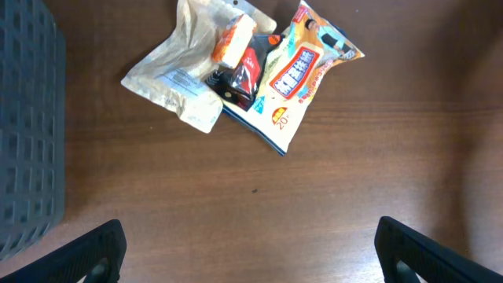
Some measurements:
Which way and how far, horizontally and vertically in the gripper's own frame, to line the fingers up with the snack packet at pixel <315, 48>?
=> 9.5 centimeters right and 3.0 centimeters up
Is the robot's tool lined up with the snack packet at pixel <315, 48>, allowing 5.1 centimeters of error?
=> nope
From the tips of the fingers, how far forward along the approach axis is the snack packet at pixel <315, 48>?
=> 33.7 centimeters
